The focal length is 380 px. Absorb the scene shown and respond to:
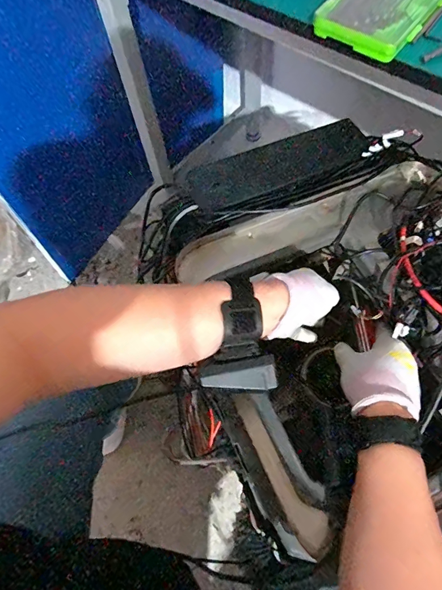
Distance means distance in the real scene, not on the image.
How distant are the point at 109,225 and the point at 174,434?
64.4 cm

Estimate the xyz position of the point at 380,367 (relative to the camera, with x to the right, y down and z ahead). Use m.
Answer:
(0.152, 0.069, 0.348)

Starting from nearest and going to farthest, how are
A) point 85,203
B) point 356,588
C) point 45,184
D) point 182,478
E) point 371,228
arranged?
point 356,588 < point 371,228 < point 182,478 < point 45,184 < point 85,203

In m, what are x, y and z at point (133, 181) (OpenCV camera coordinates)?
(-0.247, -0.320, 1.130)

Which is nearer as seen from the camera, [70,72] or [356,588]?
[356,588]

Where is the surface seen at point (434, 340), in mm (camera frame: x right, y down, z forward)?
(231, 50, 392)

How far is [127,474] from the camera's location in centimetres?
90.6

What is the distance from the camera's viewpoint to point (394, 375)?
1.122ft

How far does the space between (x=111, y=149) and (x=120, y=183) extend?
0.362ft

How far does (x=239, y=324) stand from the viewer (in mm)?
327

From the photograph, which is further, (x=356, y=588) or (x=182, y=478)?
(x=182, y=478)

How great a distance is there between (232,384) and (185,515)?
2.249 ft

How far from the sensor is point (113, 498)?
2.910 ft

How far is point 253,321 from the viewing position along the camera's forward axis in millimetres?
331

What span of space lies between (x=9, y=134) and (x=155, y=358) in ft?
2.534

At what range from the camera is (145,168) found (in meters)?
1.109

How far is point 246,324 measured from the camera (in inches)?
12.97

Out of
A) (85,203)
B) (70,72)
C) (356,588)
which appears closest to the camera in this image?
(356,588)

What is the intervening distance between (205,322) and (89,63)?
2.339ft

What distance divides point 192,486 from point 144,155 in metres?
0.861

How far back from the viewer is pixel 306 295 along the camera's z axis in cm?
36.1

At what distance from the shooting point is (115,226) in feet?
3.965

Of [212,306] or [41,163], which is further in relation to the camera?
[41,163]
